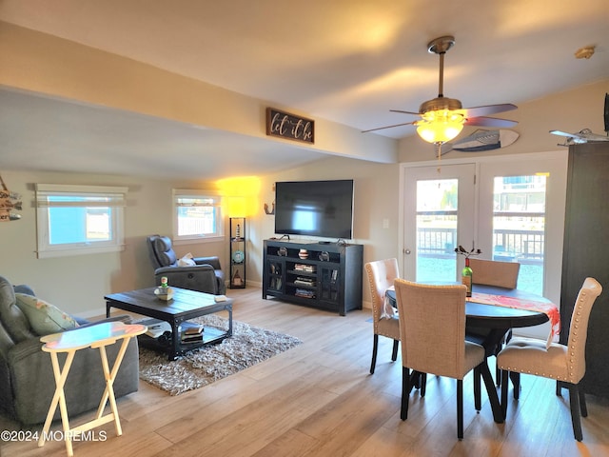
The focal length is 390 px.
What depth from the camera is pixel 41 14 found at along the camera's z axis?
2.00 m

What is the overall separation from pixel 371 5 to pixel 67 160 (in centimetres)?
375

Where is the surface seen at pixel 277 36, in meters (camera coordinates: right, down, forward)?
(-0.17, -1.18, 2.41)

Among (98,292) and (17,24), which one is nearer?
(17,24)

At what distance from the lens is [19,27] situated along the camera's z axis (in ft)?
6.77

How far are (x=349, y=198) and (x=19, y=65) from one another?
403 centimetres

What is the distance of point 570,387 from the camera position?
248cm

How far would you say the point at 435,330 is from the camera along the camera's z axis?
2480mm

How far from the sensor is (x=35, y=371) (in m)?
2.48

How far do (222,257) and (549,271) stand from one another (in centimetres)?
492

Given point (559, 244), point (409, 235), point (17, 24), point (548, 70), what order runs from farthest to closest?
point (409, 235)
point (559, 244)
point (548, 70)
point (17, 24)

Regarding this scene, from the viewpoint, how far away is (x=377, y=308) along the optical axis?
337cm

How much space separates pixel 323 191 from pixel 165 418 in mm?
3759

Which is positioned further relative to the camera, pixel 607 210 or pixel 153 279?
pixel 153 279

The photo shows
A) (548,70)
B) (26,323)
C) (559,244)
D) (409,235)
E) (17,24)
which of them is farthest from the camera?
(409,235)

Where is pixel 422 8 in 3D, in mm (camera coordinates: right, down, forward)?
(676, -1258, 2240)

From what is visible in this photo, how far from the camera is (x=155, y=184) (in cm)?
587

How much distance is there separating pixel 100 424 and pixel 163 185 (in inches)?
160

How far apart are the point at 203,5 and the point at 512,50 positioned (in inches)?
89.0

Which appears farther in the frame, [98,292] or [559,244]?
[98,292]

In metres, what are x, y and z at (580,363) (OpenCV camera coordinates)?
(1.75, 0.85, 2.48)

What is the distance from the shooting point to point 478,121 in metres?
2.82

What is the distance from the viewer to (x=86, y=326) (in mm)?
2746
